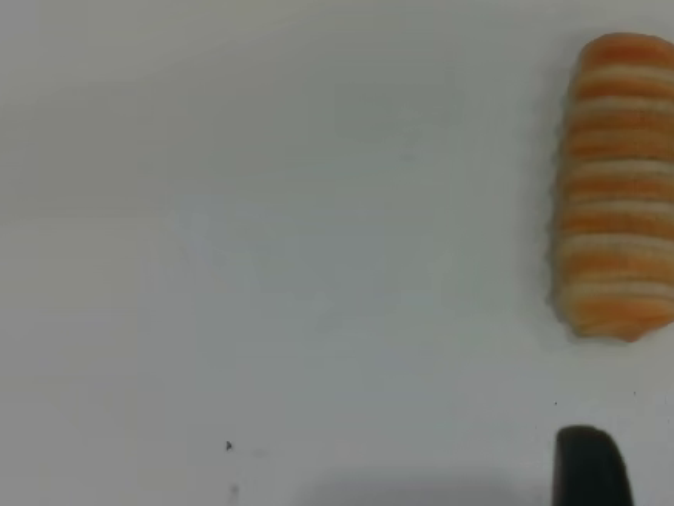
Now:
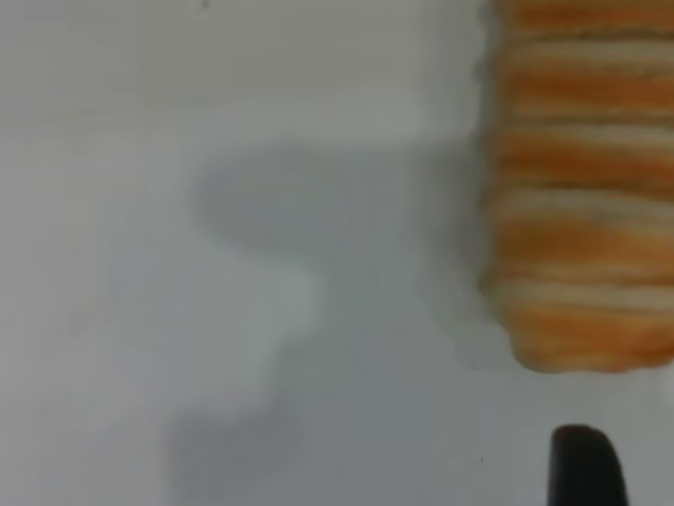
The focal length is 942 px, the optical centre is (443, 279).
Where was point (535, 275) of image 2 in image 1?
[581, 279]
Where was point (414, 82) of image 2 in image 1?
[515, 195]
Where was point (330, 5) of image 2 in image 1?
[470, 156]
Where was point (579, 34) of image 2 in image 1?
[601, 159]
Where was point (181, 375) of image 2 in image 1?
[385, 351]
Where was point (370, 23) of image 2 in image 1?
[491, 165]
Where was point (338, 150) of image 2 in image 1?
[473, 230]
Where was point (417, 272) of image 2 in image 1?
[517, 295]
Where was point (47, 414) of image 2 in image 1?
[311, 371]
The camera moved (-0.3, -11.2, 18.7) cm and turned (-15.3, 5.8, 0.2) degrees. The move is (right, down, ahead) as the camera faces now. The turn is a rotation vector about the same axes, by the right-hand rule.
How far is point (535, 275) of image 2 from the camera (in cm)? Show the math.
Same point in image 1: (581, 279)
Lens distortion: small
With the camera's turn undone = (581, 279) rotated by (15.3, -5.8, -0.2) degrees = (487, 22)
Shift in y = 22 - 275 = -253 px
Pixels from centre = 22 - 279 = -257 px
Depth = (focal length * move down - pixels from centre * move ahead) / shift = (942 * (-11.2) - (-257) * 18.7) / (-253) = (-10550.4 - (-4805.9)) / (-253) = -5744.5 / (-253) = 22.7 cm
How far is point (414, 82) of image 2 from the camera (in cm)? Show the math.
Same point in image 1: (515, 195)
Lens distortion: small
With the camera's turn undone = (515, 195) rotated by (15.3, -5.8, -0.2) degrees = (420, -71)
Shift in y = -71 - 82 = -153 px
Pixels from centre = -71 - 279 = -350 px
Depth = (focal length * move down - pixels from centre * move ahead) / shift = (942 * (-11.2) - (-350) * 18.7) / (-153) = (-10550.4 - (-6545)) / (-153) = -4005.4 / (-153) = 26.2 cm
